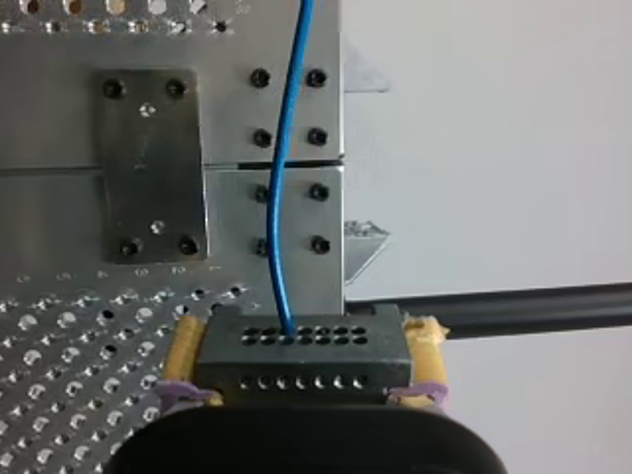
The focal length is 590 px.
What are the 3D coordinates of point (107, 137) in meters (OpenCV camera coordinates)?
(-0.105, -0.050, 0.299)

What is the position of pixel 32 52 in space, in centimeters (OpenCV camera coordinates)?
(-13.8, -9.0, 29.0)

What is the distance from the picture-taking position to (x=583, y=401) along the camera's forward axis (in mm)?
421

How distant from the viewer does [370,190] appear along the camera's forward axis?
0.370 m

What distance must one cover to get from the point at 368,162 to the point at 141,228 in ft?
0.463

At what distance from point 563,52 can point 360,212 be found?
6.06 inches

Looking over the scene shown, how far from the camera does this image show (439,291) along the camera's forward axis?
394 mm

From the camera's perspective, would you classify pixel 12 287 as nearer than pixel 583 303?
Yes

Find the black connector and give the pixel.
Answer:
(303, 350)

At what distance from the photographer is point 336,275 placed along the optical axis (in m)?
0.336

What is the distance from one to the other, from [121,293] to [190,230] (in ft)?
0.170

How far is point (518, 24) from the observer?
14.14 inches

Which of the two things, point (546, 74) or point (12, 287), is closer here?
point (12, 287)

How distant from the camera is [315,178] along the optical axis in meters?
0.324

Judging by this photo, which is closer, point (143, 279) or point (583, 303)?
point (143, 279)

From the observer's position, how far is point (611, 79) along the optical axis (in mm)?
375

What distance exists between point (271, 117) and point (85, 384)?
17.8 cm

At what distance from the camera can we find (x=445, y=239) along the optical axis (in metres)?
0.385
